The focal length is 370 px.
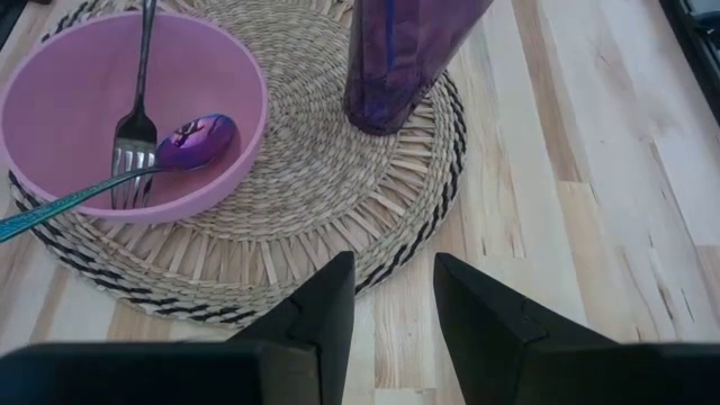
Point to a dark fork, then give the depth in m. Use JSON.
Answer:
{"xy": [141, 102], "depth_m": 0.252}

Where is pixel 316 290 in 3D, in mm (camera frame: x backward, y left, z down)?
(-77, 10, 18)

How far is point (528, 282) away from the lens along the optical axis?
0.30 meters

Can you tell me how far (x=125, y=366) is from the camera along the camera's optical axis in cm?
3.4

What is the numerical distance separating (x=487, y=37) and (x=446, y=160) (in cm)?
18.4

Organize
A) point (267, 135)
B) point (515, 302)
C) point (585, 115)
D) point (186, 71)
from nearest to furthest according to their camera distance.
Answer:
point (515, 302), point (186, 71), point (267, 135), point (585, 115)

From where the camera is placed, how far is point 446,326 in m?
0.09

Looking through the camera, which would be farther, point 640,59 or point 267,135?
point 640,59

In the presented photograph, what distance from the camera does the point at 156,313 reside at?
0.791ft

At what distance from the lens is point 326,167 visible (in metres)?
0.31

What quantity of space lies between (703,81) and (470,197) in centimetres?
36.7

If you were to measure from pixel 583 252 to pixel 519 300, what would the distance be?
11.74 inches

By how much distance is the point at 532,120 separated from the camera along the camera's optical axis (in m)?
0.37

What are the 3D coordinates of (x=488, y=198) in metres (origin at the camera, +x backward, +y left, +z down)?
(-0.326, -0.114, -0.007)

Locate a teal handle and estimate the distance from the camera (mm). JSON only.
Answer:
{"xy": [84, 194], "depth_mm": 195}

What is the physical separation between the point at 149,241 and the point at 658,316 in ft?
1.36

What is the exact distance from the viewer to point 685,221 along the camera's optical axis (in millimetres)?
353

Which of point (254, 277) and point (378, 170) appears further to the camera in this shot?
point (378, 170)

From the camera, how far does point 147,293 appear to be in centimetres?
24.5
